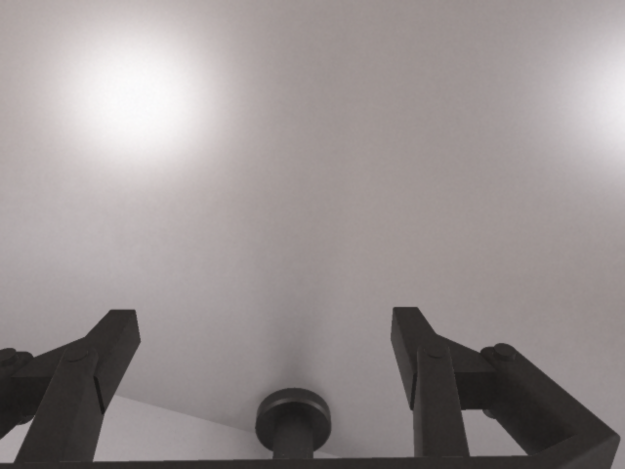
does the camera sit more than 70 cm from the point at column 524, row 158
No

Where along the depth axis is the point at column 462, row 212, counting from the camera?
49.7 cm

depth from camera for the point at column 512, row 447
62.3 cm

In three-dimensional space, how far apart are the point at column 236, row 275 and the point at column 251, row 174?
11.1 cm

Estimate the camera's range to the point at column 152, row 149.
46.2 cm

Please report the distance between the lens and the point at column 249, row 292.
52.4 cm

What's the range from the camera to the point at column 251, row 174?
47.5 cm

